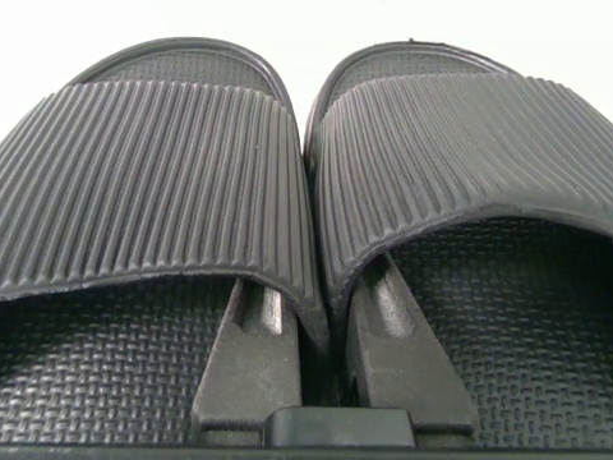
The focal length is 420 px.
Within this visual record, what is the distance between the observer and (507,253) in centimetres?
11.0

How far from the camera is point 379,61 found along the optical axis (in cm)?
16.3

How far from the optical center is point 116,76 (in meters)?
0.129

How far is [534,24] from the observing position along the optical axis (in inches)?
13.69

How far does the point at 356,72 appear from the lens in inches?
6.17

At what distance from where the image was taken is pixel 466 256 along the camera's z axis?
108mm

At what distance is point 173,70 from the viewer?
5.36 inches

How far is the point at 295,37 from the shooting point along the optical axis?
0.350 metres

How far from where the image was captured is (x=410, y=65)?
16.2 cm
